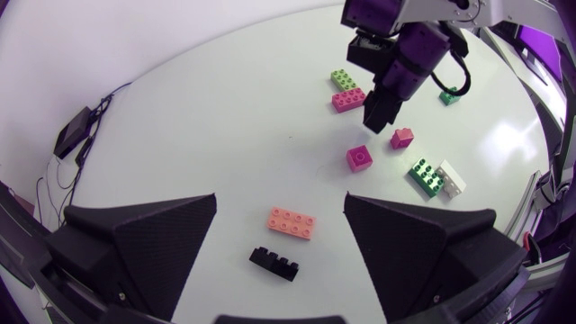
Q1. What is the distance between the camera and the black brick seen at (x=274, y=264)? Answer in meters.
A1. The depth is 0.23 meters.

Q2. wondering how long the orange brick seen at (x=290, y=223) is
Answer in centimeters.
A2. 6 centimeters, roughly.

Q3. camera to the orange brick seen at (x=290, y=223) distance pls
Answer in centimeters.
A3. Close to 26 centimeters.

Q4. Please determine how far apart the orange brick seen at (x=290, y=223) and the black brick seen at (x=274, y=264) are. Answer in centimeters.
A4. About 6 centimeters, straight-line.

